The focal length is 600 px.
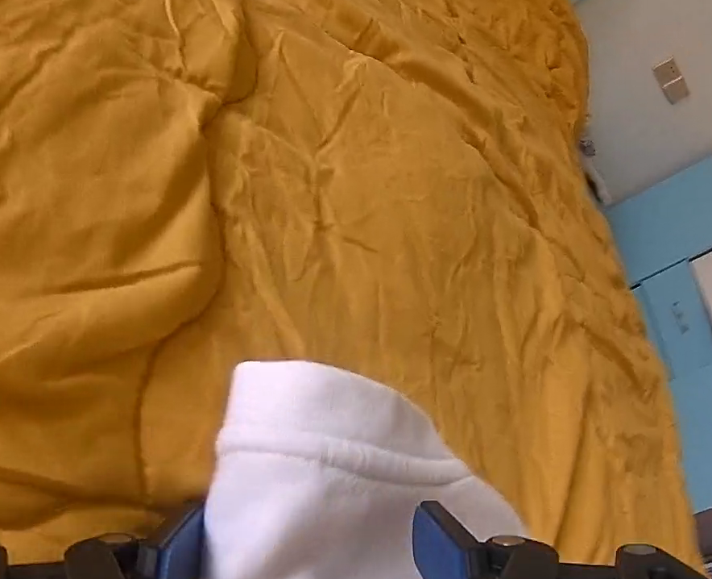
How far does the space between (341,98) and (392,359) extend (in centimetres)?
15.2

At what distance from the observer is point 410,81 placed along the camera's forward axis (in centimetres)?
43.9

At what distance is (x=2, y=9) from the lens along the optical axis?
0.523 ft

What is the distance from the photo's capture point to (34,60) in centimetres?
16.9

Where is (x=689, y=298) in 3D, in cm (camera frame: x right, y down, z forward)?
(108.0, 0.0, 174.8)

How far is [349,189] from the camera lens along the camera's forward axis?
0.275m

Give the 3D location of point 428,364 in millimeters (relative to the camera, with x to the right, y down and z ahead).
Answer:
(32, 33, 264)

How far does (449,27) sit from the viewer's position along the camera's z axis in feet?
2.595

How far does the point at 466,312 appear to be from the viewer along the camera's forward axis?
31.6 centimetres

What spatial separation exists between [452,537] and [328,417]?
0.053 meters

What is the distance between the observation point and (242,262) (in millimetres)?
211

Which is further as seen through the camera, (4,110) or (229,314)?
(229,314)

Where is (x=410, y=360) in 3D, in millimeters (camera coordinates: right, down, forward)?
(23, 30, 254)

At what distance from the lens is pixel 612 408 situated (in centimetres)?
47.6

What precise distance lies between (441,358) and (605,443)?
22.4 centimetres

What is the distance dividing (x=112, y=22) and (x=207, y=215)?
0.303ft

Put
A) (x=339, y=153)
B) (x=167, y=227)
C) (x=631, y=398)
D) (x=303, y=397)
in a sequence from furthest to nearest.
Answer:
(x=631, y=398) > (x=339, y=153) > (x=167, y=227) > (x=303, y=397)

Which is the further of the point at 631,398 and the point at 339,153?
the point at 631,398

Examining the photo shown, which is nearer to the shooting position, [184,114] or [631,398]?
[184,114]

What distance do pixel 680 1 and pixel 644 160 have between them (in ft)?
2.191

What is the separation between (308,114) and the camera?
0.956ft

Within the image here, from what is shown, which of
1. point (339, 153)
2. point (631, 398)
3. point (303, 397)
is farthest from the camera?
point (631, 398)

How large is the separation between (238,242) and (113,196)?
0.052 metres
